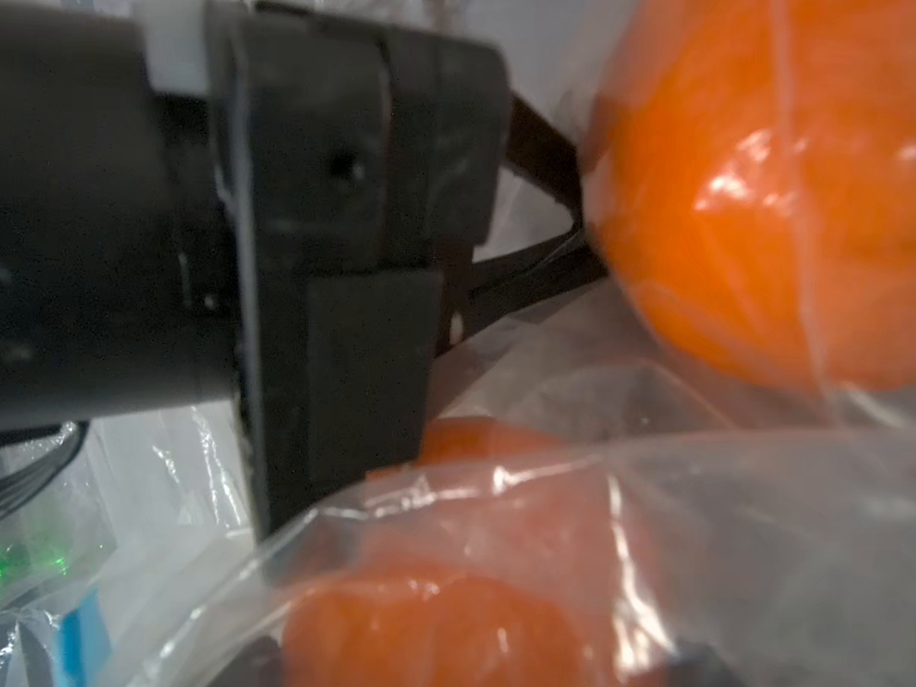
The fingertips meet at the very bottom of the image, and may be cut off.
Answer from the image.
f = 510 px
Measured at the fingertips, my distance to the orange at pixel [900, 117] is 97 millimetres.
